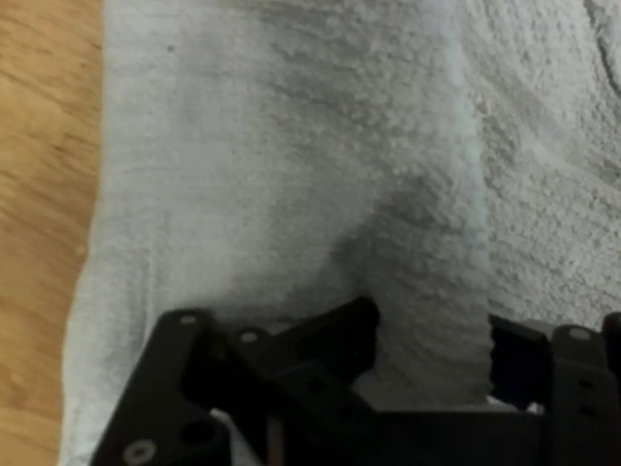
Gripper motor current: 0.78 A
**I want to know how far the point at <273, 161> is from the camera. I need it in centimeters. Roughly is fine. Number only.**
13

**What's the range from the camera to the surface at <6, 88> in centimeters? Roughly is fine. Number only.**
12

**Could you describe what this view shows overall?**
A whitish-grey textured cloth, like a towel, fills most of the view and lies on a wooden surface. Dark gripper parts with visible screws reach in from the bottom edge. The picture is somewhat blurry, and a soft shadow falls across the fabric.

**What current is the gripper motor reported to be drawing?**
The gripper motor is reported to be drawing 0.78 A.

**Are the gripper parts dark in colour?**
Yes, the gripper parts are black or very dark.

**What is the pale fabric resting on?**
The pale fabric is resting on a wooden surface.

